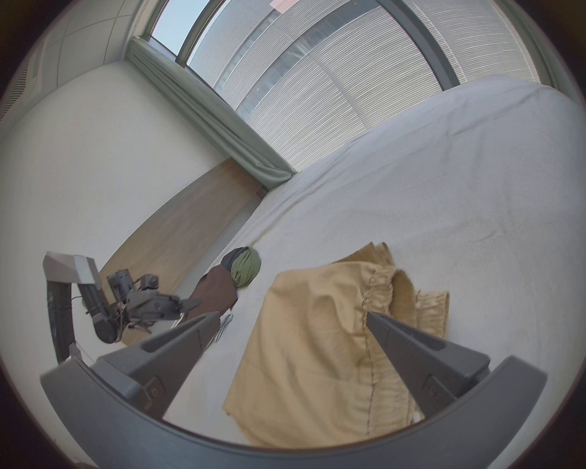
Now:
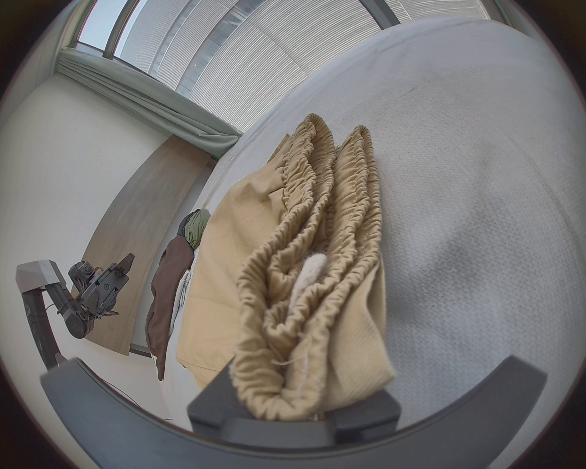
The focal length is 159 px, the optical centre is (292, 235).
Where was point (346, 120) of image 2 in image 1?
[425, 243]
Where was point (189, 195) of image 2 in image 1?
[234, 220]
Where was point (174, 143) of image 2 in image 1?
[230, 166]
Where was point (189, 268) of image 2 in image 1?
[230, 308]
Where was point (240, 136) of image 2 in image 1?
[293, 174]
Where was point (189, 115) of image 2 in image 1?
[249, 144]
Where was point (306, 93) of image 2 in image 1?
[373, 163]
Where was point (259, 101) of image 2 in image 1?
[317, 146]
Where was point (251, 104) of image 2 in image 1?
[309, 147]
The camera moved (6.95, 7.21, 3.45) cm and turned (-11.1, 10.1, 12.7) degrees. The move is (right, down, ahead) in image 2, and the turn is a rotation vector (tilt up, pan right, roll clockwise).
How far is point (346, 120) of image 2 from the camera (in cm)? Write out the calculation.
Same point in image 1: (425, 243)
Lens distortion: too large to triangulate
Depth by eye ≈ 14.9 cm
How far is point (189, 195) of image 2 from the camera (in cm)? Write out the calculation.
Same point in image 1: (234, 220)
Lens distortion: too large to triangulate
Depth by eye ≈ 97.5 cm
